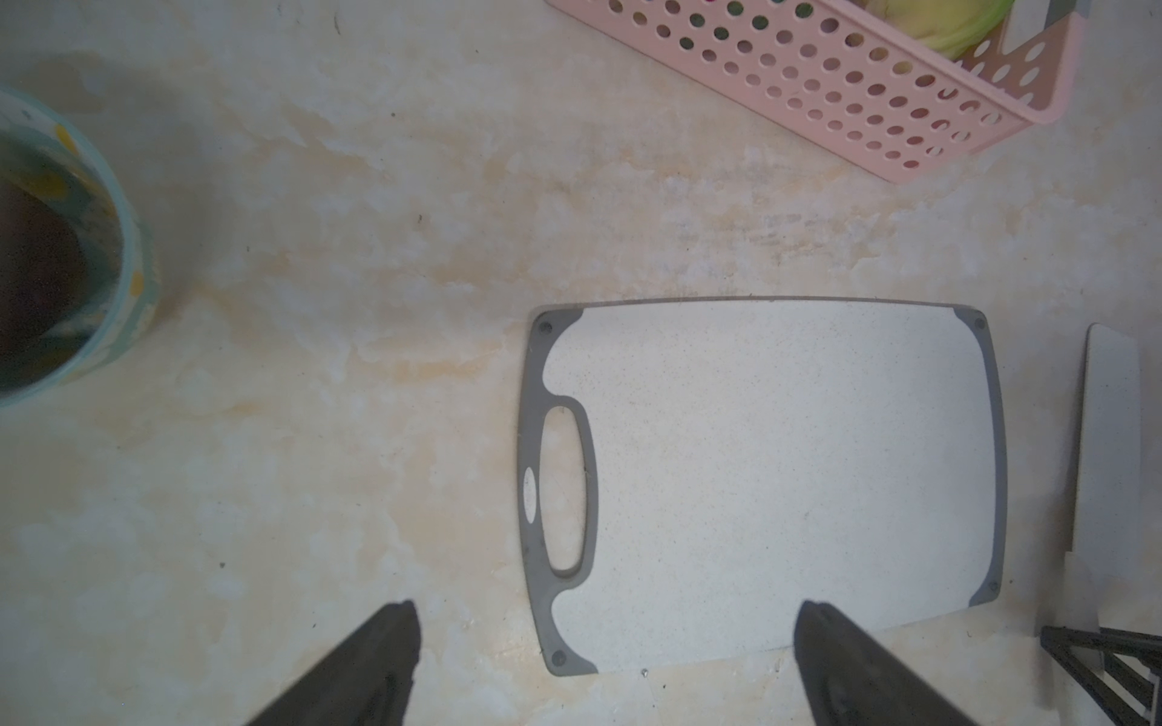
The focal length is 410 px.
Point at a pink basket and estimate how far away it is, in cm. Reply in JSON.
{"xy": [813, 62], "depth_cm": 21.3}
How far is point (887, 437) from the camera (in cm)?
27.6
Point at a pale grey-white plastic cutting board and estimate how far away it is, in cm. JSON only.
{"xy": [793, 432], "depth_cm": 26.2}
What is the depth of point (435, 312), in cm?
22.3
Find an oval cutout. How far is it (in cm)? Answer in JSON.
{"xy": [563, 464], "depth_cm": 23.3}
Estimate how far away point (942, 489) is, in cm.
28.4
